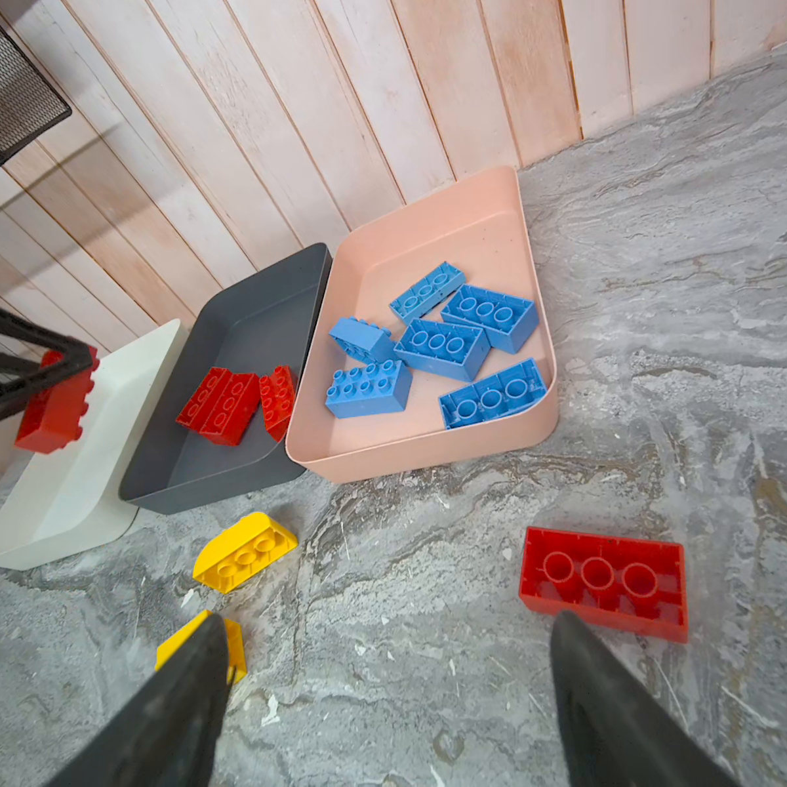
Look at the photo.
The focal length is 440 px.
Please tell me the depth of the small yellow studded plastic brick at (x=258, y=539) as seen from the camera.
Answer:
It's about 11.5 inches away.
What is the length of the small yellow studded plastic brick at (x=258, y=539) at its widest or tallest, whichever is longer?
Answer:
That's around 2.7 inches.
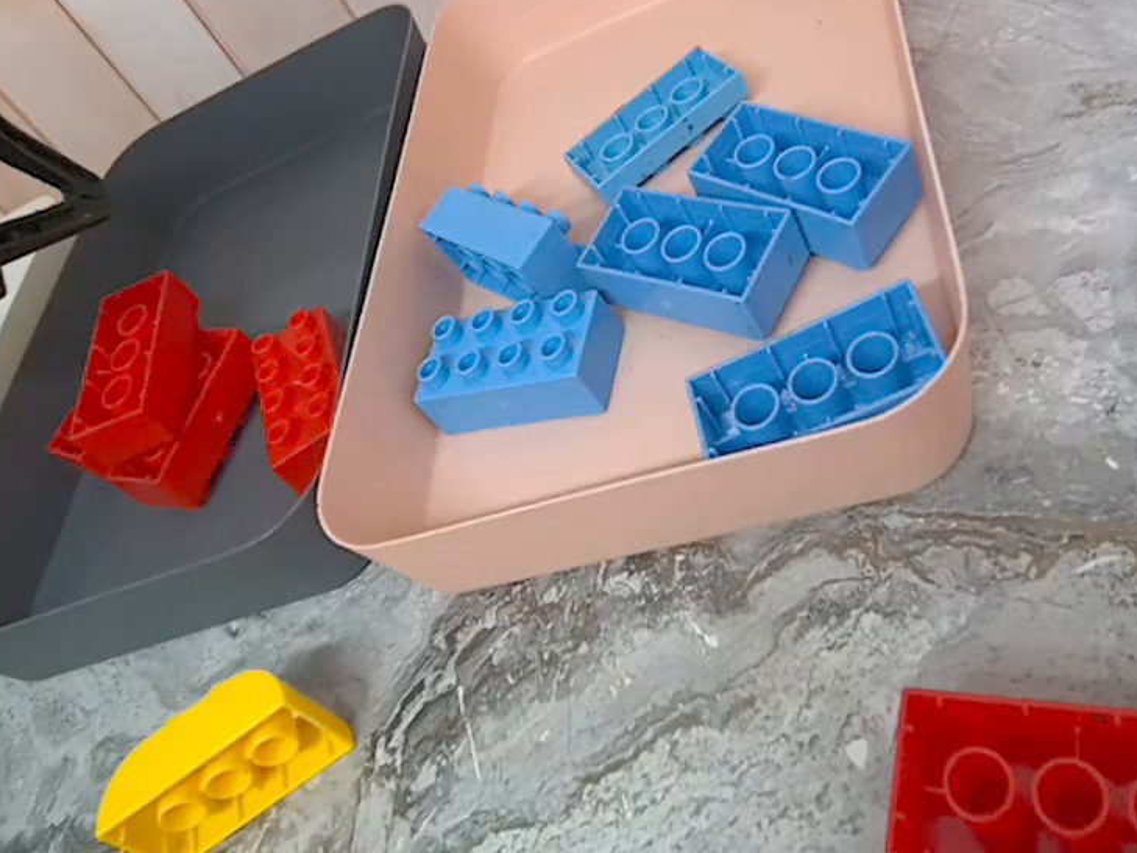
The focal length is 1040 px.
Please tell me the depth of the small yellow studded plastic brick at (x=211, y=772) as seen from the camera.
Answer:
It's about 11.3 inches away.
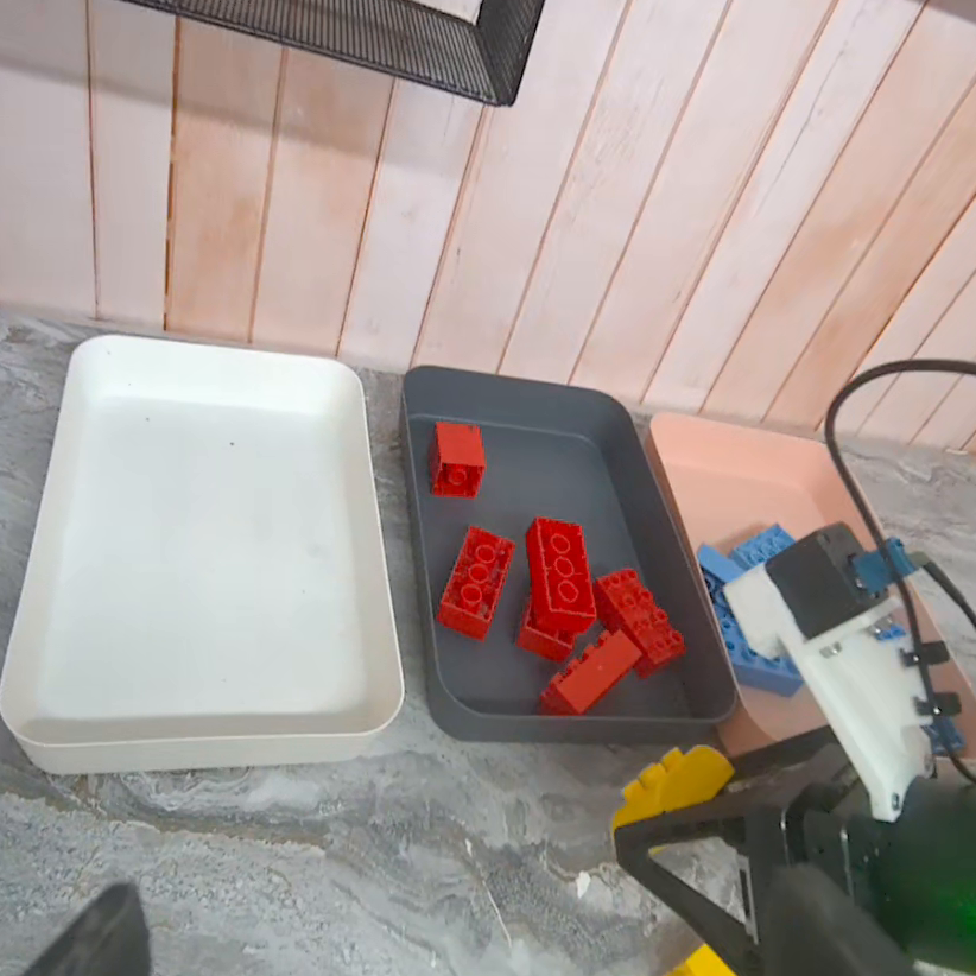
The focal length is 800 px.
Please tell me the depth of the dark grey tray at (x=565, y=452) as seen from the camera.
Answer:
It's about 25.1 inches away.
